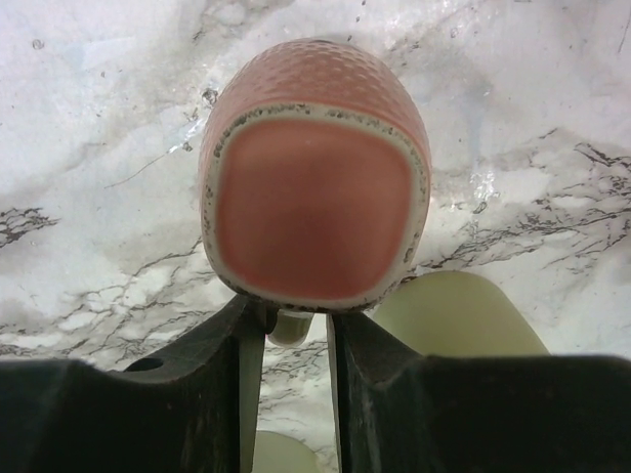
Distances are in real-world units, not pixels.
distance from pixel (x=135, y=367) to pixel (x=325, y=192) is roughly 5.1cm
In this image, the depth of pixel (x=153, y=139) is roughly 18.4cm.
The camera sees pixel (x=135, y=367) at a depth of 7.3cm.
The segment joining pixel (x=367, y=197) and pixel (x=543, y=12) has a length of 13.9cm.
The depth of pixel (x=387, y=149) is 8.5cm.
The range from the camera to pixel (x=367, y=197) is 8.8cm.
